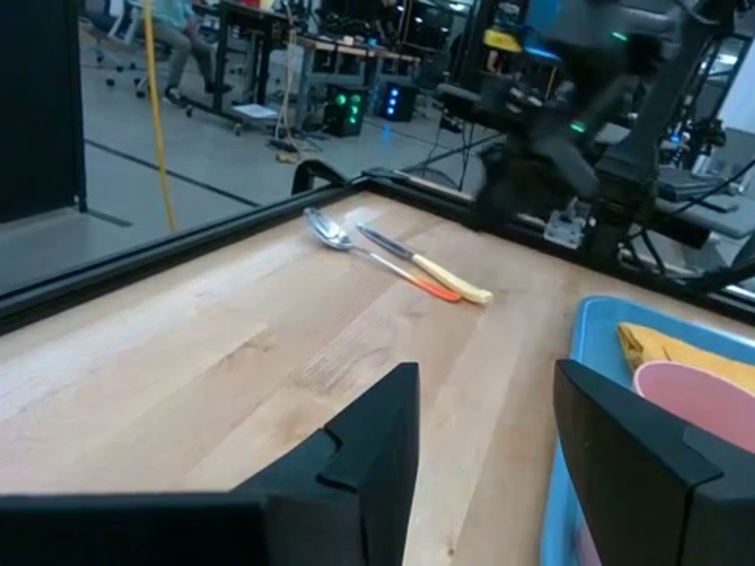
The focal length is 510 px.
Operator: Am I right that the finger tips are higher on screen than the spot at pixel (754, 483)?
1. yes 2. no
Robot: 1.
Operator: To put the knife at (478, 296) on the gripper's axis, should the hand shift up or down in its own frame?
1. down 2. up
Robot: 1.
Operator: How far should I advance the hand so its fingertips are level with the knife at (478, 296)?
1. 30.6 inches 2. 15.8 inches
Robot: 2.
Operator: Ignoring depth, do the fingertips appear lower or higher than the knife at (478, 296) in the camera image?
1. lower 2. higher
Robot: 1.
